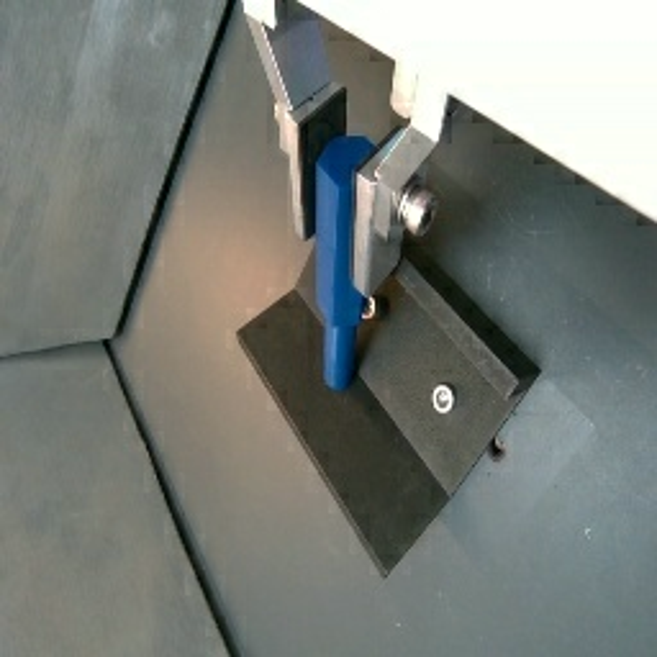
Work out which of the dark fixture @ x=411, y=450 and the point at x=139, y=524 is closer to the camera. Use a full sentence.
The dark fixture @ x=411, y=450 and the point at x=139, y=524 differ in depth, and the closer of them is the dark fixture @ x=411, y=450.

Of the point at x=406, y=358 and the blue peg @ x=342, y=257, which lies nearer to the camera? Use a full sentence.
From the camera's viewpoint, the closer of the point at x=406, y=358 and the blue peg @ x=342, y=257 is the blue peg @ x=342, y=257.

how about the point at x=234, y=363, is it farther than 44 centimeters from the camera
no

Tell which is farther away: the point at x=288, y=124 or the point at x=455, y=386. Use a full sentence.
Between the point at x=455, y=386 and the point at x=288, y=124, the one that lies farther from the camera is the point at x=455, y=386.

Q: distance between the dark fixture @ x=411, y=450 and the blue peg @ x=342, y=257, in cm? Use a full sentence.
Taking depth into account, the dark fixture @ x=411, y=450 and the blue peg @ x=342, y=257 are 8.7 centimeters apart.

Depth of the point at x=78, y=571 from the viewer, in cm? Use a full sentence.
Measured from the camera, the point at x=78, y=571 is 29.1 centimeters away.

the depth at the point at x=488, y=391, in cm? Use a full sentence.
In camera coordinates, the point at x=488, y=391 has a depth of 17.1 centimeters.

